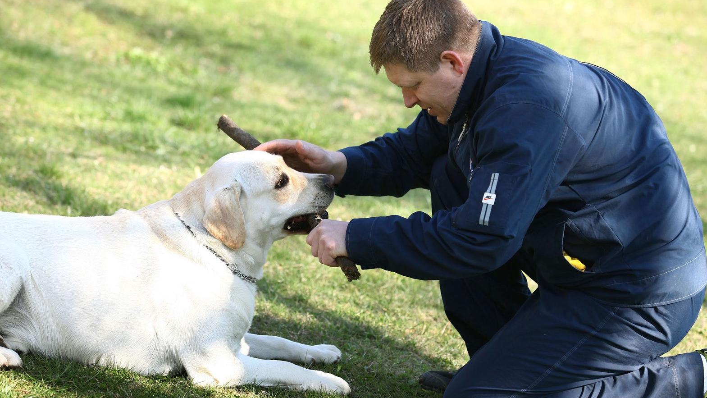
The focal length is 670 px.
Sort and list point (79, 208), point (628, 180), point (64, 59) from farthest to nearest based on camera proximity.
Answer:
point (64, 59) > point (79, 208) > point (628, 180)

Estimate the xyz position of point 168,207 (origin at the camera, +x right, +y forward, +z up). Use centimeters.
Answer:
(-104, 376, -5)

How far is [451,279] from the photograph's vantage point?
4.15 meters

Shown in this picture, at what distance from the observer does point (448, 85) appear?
3.22m

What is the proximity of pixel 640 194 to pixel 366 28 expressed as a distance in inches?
457

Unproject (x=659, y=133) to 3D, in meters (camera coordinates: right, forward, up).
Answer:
(1.51, 3.31, 0.32)

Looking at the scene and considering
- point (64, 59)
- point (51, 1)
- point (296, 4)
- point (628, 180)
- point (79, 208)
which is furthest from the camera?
point (296, 4)

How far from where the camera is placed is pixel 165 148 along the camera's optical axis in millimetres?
7171

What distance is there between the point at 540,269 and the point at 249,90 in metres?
7.33

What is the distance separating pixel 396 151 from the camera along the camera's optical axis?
4.33 m

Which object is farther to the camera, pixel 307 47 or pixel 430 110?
pixel 307 47

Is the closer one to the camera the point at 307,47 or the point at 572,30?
the point at 307,47

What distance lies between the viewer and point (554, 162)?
2928mm

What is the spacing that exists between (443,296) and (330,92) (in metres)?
6.92

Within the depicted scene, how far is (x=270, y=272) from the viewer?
5098mm

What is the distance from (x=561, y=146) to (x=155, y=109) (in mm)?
6276

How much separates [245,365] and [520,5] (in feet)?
52.7

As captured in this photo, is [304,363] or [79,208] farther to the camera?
[79,208]

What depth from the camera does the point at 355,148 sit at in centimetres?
432

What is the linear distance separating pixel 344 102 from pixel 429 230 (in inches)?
288

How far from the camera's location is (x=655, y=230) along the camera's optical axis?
3182 mm

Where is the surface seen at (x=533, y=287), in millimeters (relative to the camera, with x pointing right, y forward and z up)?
(1499, 5591, -738)

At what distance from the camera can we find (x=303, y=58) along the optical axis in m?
11.9
